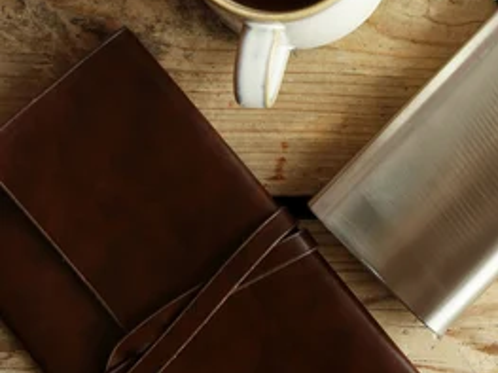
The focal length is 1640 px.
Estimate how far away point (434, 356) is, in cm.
69.9
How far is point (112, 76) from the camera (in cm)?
68.7
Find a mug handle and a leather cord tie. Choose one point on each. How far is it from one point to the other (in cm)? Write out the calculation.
Mug handle: at (260, 65), depth ~ 62.8 cm
Leather cord tie: at (160, 353), depth ~ 67.6 cm
Difference across the image ~ 12.6 cm
Depth difference = 67.6 - 62.8 = 4.8 cm
Total distance = sqrt(difference across the image**2 + depth difference**2) = sqrt(12.6**2 + 4.8**2) = 13.5 cm
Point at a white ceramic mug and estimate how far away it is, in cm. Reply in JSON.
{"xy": [300, 23], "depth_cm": 63.6}
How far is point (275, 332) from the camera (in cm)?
68.0
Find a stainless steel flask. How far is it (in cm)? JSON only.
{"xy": [491, 146], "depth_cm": 66.4}
